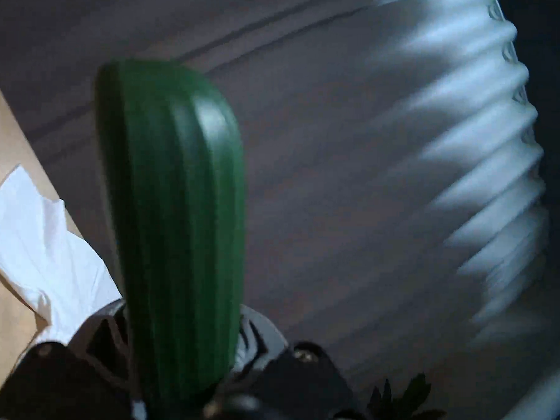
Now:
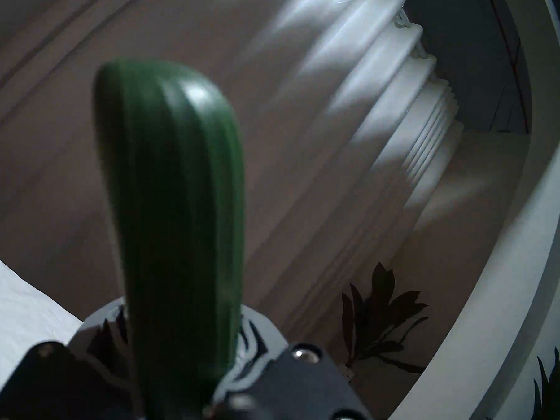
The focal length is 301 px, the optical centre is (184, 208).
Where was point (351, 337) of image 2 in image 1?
out of view
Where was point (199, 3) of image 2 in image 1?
[346, 60]
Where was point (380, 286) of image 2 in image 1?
[413, 393]
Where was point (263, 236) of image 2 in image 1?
[324, 303]
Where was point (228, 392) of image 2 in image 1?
on the gripper
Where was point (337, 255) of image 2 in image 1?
[385, 347]
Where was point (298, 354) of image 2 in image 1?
on the gripper
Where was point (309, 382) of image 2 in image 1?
on the gripper
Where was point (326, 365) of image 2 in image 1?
on the gripper
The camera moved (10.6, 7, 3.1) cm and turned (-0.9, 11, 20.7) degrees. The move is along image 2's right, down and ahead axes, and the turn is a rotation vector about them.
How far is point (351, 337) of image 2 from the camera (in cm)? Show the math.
In image 1: out of view, so can't triangulate
Depth ~ 126.9 cm
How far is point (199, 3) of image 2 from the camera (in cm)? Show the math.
In image 1: (346, 60)
Lens distortion: too large to triangulate
Depth ~ 105.0 cm
